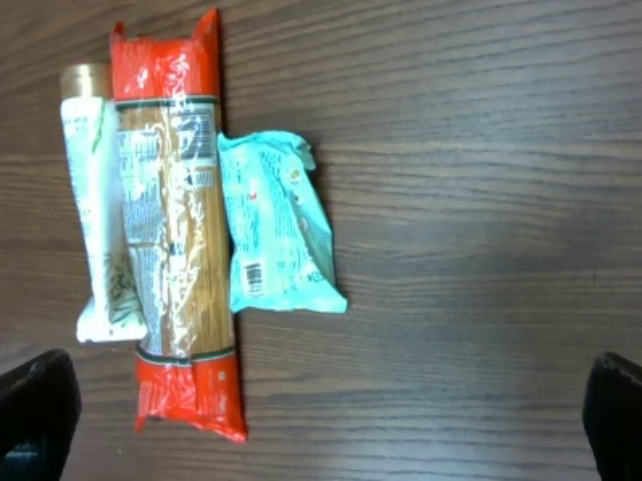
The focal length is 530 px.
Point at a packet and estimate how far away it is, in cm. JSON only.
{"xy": [281, 268], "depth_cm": 35.6}
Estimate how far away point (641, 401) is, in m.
0.078
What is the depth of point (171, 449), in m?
0.414
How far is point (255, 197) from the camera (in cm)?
35.9
